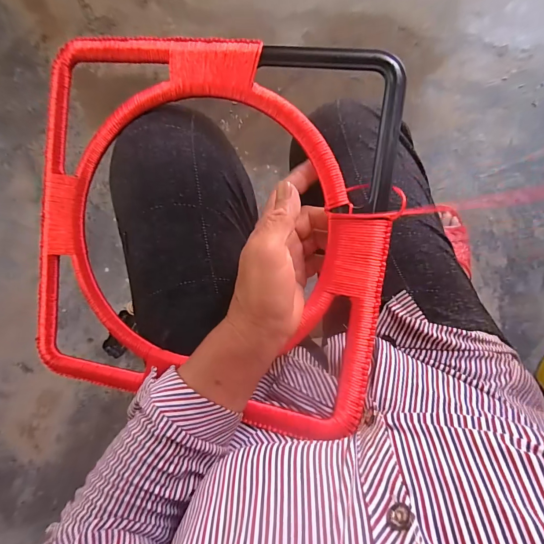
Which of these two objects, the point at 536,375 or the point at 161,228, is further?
the point at 536,375

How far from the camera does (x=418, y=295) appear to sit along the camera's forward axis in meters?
0.321

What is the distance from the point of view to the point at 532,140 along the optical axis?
668 millimetres

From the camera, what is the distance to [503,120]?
67.8cm

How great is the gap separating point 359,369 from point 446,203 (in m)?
0.542

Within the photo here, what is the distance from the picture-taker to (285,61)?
288 mm

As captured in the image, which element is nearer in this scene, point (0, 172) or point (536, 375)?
point (536, 375)

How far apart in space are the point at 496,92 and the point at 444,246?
553 mm

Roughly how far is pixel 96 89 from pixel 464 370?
3.120ft

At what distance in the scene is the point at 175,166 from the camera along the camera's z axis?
0.296 metres

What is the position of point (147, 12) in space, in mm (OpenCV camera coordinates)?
(-296, -617, 789)

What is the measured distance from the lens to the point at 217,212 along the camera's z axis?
31.7 cm

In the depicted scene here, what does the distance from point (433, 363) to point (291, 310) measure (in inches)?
5.63

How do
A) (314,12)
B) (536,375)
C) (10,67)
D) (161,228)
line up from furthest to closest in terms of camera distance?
(10,67) → (314,12) → (536,375) → (161,228)

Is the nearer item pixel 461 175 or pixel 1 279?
pixel 461 175

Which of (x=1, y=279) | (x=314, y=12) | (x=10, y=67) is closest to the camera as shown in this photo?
(x=314, y=12)

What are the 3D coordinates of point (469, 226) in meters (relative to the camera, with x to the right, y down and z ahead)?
(0.397, -0.091, 0.681)

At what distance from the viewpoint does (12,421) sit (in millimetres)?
817

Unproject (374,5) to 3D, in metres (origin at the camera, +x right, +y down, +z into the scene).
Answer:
(0.223, -0.581, 0.734)

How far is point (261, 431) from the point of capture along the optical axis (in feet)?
0.999

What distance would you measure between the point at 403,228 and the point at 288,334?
0.160 m

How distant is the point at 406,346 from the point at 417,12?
29.99 inches

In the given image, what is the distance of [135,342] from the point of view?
12.90 inches
